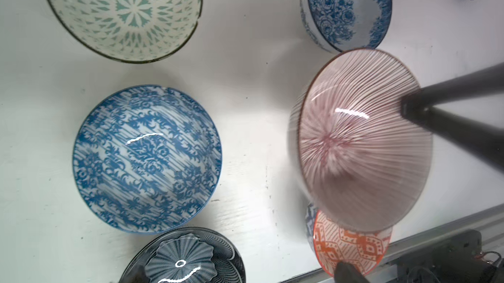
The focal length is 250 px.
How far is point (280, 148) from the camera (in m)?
0.310
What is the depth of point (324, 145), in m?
0.207
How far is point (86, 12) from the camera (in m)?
0.216
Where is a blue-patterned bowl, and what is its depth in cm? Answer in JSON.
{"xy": [189, 260], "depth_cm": 26.4}
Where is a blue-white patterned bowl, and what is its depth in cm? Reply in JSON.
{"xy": [148, 154], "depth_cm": 25.0}
